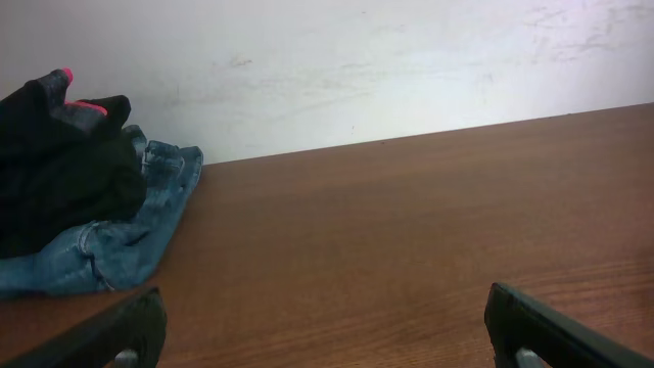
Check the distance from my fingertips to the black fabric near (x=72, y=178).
372 millimetres

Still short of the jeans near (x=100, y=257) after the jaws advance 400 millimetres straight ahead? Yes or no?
no

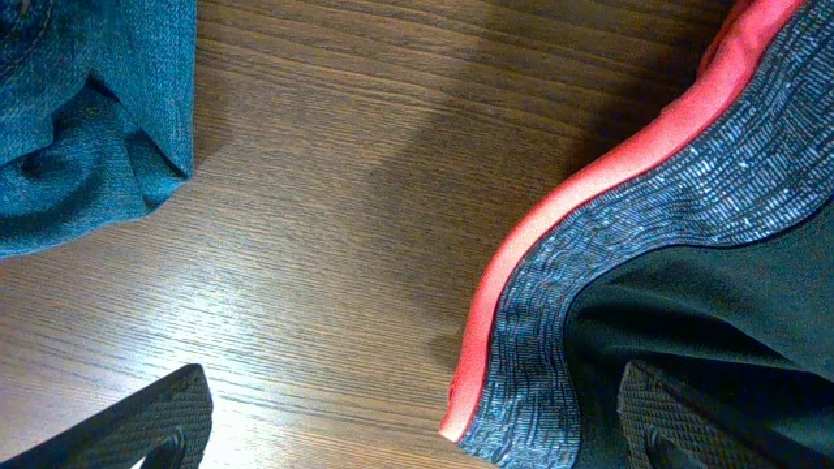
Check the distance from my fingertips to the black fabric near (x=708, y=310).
122 millimetres

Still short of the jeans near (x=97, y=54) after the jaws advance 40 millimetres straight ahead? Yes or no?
yes

